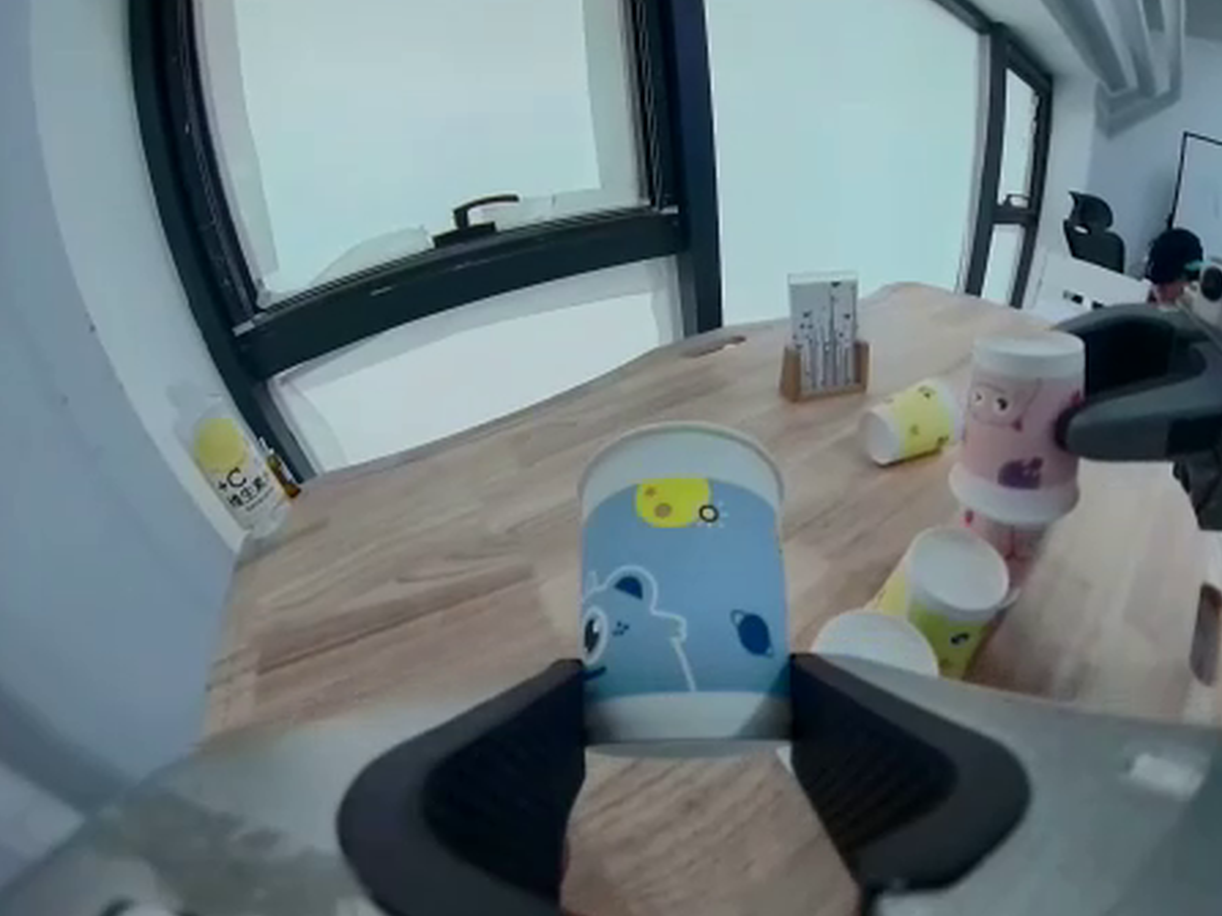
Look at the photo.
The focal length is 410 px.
Judging by the image, how wide do you think the blue paper cup near x=687, y=561 is? Give it in inches.
It's about 2.0in across.

Given the yellow-printed cup near x=960, y=597 and the blue paper cup near x=687, y=561, return the one farther from the camera.
I'd go with the yellow-printed cup.

camera to the white cup near x=878, y=643 distance pls
Give it in inches.
It's roughly 6.1in from the lens.

